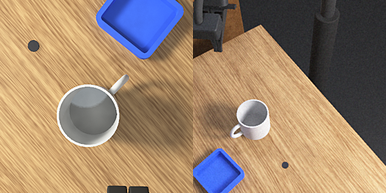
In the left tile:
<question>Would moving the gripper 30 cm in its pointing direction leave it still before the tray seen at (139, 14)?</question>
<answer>yes</answer>
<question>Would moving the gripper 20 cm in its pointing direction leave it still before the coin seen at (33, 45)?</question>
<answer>yes</answer>
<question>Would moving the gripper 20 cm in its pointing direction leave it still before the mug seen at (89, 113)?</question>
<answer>yes</answer>
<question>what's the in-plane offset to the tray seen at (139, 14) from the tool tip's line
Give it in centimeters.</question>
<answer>4.2 cm right, 1.5 cm up</answer>
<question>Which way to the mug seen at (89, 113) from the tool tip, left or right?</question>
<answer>left</answer>
